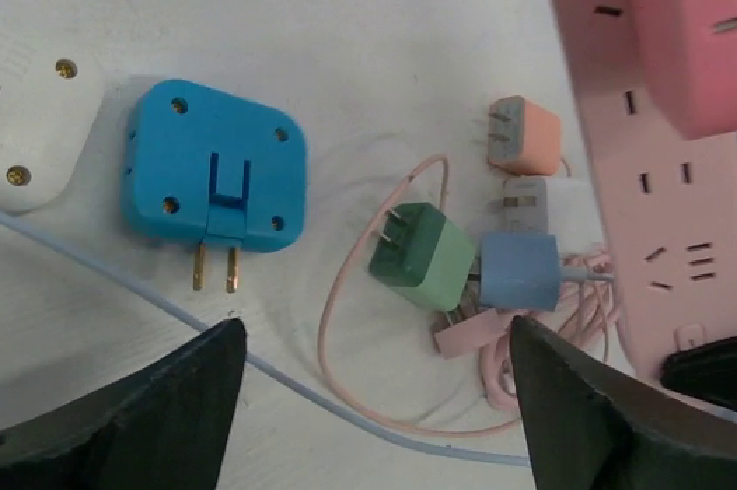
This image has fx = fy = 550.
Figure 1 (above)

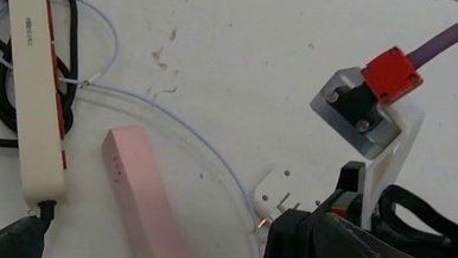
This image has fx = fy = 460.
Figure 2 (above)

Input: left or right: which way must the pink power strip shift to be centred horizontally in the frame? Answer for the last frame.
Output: right
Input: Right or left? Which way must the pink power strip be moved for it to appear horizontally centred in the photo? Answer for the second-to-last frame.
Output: left
